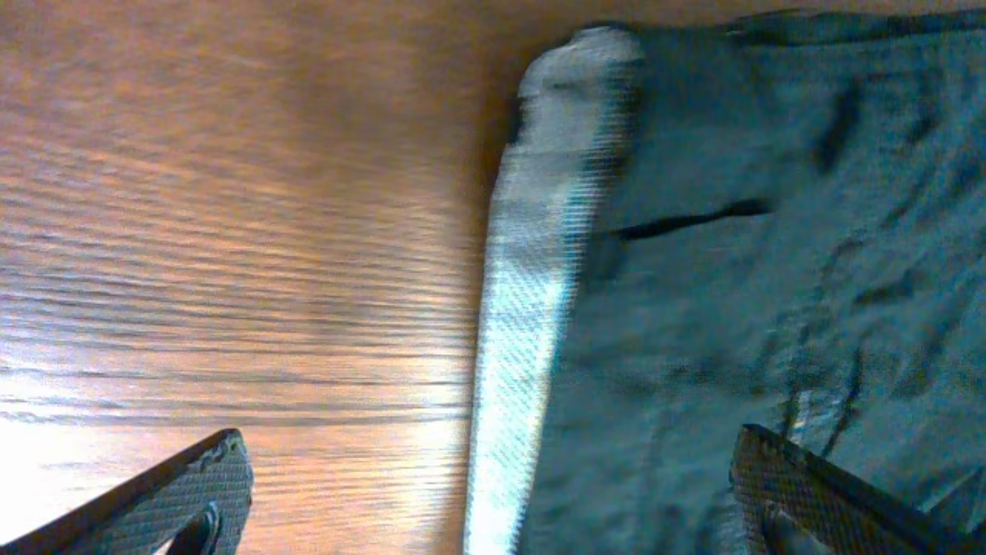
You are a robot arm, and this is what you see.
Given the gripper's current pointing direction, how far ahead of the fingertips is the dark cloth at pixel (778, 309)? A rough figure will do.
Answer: Looks like 0.08 m.
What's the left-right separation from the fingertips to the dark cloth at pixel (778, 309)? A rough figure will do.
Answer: 0.10 m right.
